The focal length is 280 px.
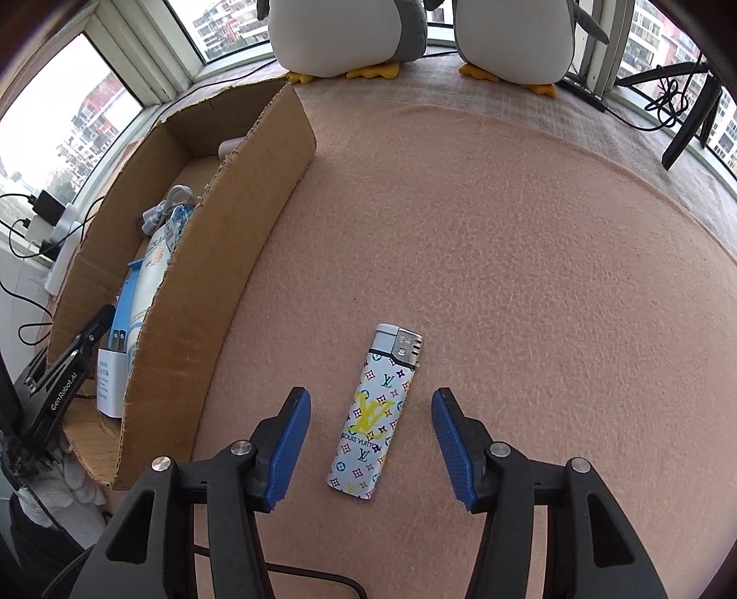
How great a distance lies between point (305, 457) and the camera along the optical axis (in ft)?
0.423

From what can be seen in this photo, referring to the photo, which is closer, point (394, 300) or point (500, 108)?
point (394, 300)

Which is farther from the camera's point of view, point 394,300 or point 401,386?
point 394,300

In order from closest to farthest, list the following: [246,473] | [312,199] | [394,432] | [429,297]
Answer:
1. [246,473]
2. [394,432]
3. [429,297]
4. [312,199]

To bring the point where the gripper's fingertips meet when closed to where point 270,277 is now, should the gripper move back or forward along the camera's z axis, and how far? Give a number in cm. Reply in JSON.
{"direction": "forward", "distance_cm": 3.1}

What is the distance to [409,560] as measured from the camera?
0.105m

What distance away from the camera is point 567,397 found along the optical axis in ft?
0.375

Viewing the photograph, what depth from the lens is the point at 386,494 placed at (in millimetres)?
118

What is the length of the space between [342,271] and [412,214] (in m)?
0.053

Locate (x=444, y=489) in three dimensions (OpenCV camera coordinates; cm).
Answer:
(3.5, 7.9, 11.4)

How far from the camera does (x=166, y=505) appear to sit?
4.6 cm

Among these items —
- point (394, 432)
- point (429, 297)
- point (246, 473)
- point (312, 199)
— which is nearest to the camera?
point (246, 473)

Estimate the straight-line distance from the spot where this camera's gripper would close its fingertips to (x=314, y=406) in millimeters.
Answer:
30

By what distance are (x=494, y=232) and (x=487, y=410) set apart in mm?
96

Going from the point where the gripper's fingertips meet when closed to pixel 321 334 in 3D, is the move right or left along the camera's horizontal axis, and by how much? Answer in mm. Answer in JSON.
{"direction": "left", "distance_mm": 26}

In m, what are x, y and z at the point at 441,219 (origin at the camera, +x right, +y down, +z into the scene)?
(0.041, -0.057, 0.152)

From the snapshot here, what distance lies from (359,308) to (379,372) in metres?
0.037

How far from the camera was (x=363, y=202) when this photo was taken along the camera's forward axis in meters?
0.164

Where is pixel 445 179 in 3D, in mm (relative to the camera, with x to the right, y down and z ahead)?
(47, -89, 160)

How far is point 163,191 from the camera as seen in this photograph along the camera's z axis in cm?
20.2

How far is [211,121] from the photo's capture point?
0.168 meters

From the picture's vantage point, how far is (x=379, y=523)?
11.4 cm

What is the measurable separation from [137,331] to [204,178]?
0.503ft

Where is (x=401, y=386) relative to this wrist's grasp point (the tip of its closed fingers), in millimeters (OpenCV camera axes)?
(13, -7, -7)

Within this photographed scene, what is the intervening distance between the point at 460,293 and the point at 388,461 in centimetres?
9.0

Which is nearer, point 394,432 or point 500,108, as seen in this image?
point 394,432

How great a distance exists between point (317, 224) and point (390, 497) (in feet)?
0.512
